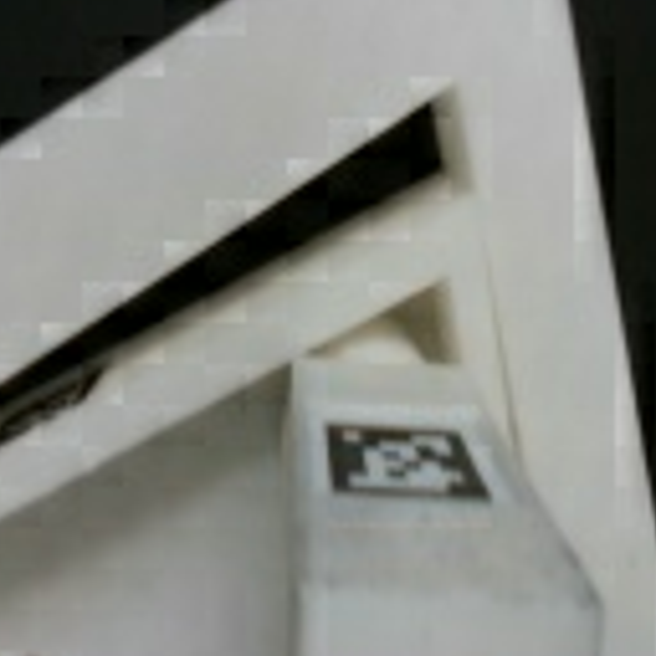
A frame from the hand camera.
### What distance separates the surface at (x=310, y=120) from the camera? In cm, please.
Around 12.6 centimeters.

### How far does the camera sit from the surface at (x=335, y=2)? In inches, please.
Maybe 4.9 inches.

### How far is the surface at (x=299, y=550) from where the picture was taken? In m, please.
0.085 meters or so.

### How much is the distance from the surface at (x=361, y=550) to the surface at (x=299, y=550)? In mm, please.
It comes to 6 millimeters.

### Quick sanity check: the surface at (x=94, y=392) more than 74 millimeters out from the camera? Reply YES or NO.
YES

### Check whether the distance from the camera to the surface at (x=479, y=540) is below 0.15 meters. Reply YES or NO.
YES

